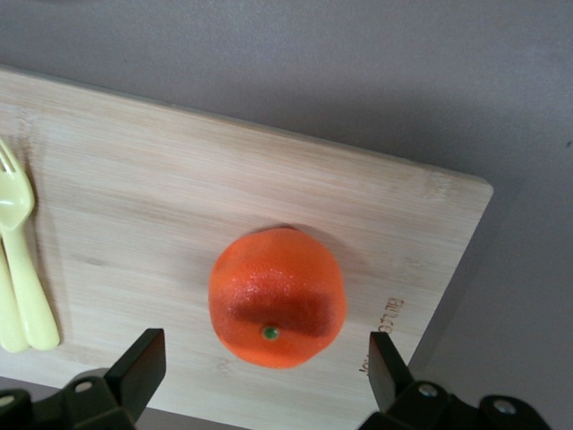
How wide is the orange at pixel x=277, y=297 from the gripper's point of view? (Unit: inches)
2.8
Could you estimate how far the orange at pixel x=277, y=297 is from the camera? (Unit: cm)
16.3
